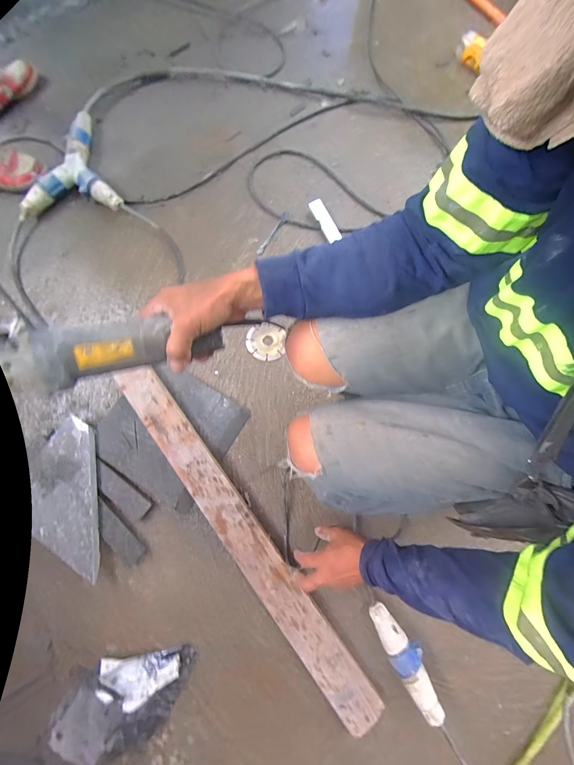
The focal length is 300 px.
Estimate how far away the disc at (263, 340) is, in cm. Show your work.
Endpoints: (244, 342), (285, 342)
Physical size ~ 10.0 cm
Apparent size = 285 - 244 = 41 px
Depth = focal length * physical size / apparent size = 300 * 10.0 / 41 = 73.2 cm
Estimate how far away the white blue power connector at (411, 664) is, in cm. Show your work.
Endpoints: (372, 603), (444, 724)
Physical size ~ 27.1 cm
Apparent size = sqrt((444 - 372)**2 + (724 - 603)**2) = 141 px
Depth = focal length * physical size / apparent size = 300 * 27.1 / 141 = 57.7 cm
